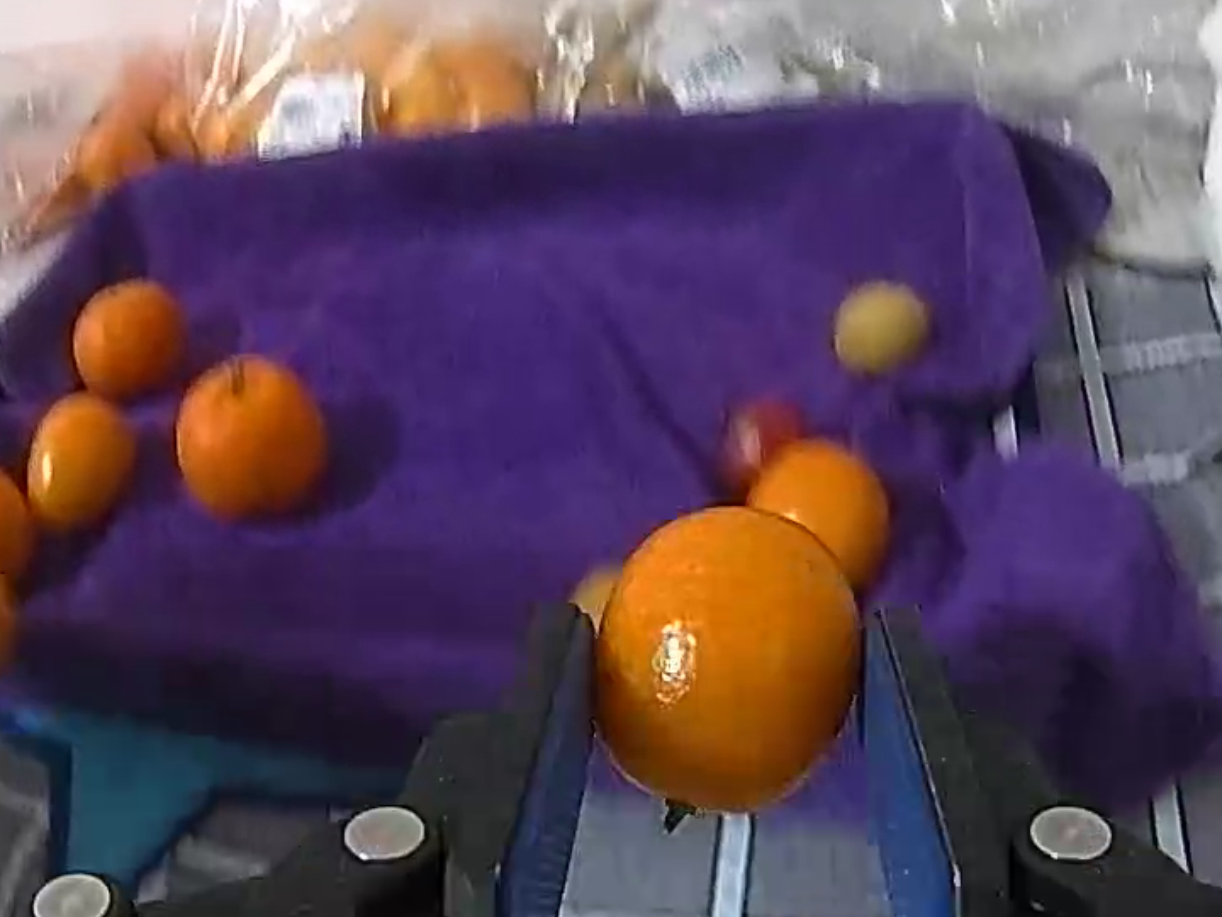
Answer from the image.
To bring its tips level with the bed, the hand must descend 7.9 cm.
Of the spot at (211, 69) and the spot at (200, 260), the spot at (200, 260) is lower.
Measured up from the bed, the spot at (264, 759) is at 0.0 cm.
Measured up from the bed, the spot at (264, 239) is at 1.9 cm.
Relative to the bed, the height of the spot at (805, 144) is 3.0 cm.
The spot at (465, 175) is 2.9 cm above the bed.
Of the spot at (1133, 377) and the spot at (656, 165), the spot at (1133, 377) is lower.
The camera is 19.0 cm above the bed.
